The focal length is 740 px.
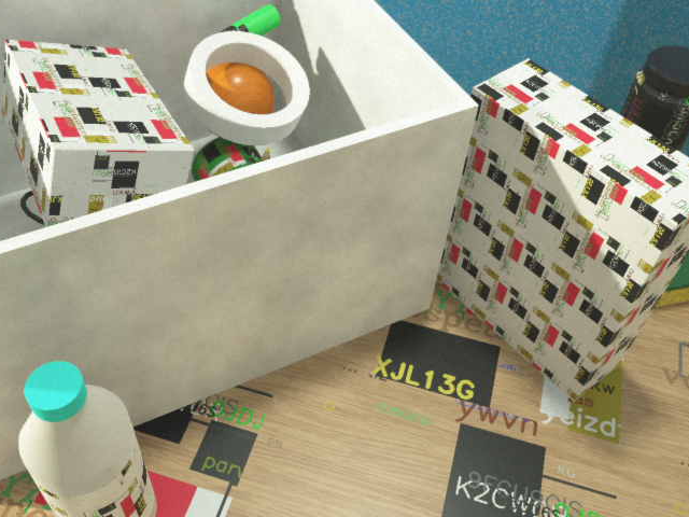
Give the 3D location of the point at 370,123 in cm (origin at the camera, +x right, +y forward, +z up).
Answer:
(2.2, 61.8, 11.2)

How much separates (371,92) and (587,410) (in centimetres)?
30.5

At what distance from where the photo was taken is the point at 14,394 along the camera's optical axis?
0.47 meters

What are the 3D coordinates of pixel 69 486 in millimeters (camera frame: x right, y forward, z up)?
(-154, 410, -128)

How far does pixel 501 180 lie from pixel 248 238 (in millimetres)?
195

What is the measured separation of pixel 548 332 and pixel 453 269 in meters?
0.10

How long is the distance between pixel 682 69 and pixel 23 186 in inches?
24.05

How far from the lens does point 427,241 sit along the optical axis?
1.885 feet

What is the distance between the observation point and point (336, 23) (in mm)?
614

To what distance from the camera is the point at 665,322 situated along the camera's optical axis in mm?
659

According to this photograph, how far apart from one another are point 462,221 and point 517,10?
17.61 inches

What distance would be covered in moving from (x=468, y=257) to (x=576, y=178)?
5.87 inches

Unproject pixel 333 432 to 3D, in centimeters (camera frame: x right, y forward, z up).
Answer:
(-0.9, 57.0, -13.3)

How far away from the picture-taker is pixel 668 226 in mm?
451

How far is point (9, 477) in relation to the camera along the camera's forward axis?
529 millimetres

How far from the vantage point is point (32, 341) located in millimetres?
442

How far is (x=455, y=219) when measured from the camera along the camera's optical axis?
609mm

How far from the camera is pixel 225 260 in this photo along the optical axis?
1.557ft
